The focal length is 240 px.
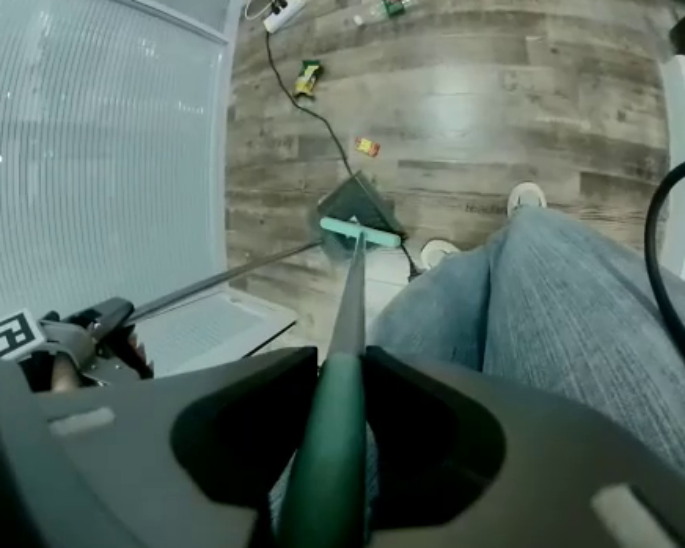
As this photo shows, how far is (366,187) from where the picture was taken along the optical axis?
0.802m

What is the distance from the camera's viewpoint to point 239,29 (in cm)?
83.7

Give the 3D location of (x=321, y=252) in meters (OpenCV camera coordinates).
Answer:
(-0.086, -0.088, 0.966)

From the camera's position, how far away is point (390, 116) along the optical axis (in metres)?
0.691

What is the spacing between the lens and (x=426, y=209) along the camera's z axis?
0.736m

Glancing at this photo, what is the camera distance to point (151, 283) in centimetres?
94.5

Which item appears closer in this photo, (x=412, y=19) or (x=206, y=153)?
(x=412, y=19)

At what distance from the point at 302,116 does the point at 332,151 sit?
0.702ft

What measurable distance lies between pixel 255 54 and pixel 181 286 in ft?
4.053

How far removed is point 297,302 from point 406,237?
585 mm

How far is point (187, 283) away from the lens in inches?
44.16

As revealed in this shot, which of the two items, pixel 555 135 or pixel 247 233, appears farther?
pixel 247 233

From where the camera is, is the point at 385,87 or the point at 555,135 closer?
the point at 555,135

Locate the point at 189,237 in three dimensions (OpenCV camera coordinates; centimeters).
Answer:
(-77.0, -16.1, 107.4)

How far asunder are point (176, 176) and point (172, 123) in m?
0.252

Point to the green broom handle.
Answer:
(330, 456)

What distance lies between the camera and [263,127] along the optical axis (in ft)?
3.059

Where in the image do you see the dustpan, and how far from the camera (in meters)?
(360, 204), 0.825 meters

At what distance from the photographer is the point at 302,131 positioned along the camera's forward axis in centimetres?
85.2
